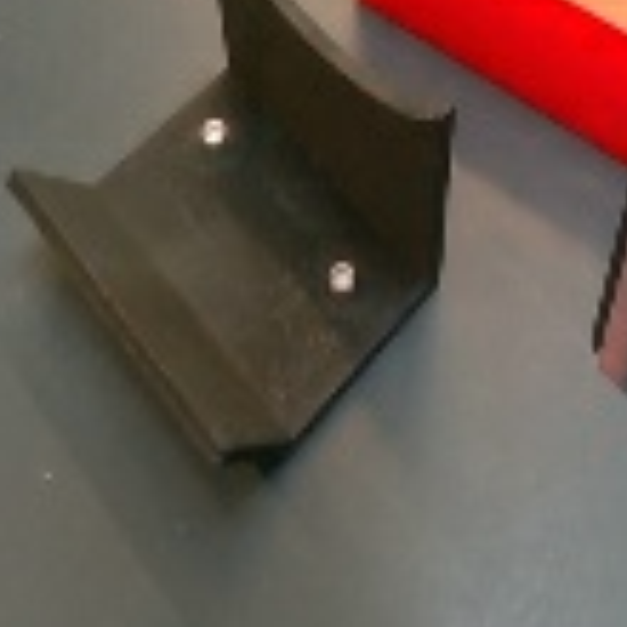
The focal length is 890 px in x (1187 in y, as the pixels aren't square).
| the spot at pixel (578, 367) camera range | 32.3 cm |
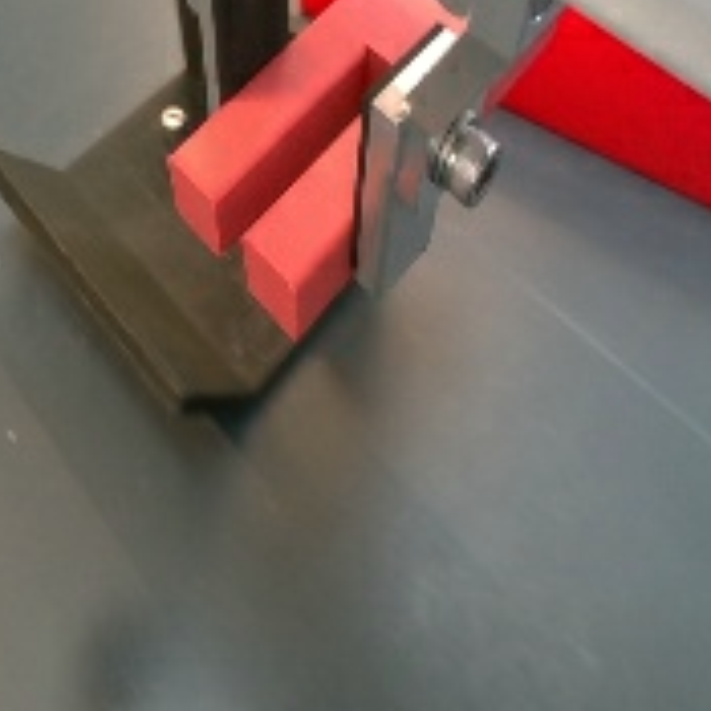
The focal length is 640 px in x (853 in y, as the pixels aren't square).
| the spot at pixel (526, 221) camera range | 26.7 cm |
